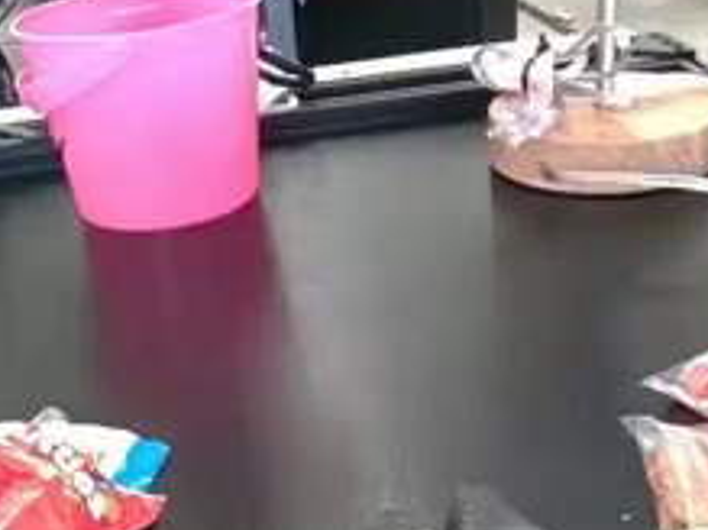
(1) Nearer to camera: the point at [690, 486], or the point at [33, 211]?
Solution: The point at [690, 486], I think.
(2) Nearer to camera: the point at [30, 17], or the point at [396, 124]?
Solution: The point at [30, 17], I think.
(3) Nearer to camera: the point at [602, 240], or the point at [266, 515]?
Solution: The point at [266, 515], I think.
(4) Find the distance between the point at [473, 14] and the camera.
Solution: Looks like 102.3 inches.
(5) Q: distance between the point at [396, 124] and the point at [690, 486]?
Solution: It's about 17.7 inches.
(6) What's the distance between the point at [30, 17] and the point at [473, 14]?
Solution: Straight line: 82.7 inches.
